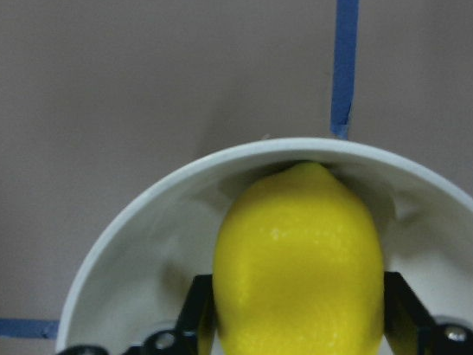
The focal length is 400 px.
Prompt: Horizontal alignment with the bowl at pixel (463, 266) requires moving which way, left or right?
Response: right

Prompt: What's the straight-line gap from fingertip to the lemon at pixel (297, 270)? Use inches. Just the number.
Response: 1.1

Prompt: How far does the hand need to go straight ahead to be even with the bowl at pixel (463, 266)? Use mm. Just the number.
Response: 18

